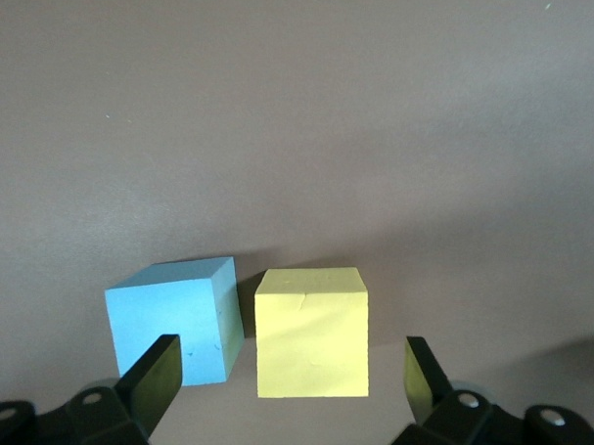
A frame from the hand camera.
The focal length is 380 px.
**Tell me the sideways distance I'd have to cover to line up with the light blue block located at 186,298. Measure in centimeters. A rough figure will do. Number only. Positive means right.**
-6

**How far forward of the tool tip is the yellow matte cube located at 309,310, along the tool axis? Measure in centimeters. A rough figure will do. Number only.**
4

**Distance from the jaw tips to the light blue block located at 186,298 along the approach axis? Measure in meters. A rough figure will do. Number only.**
0.04

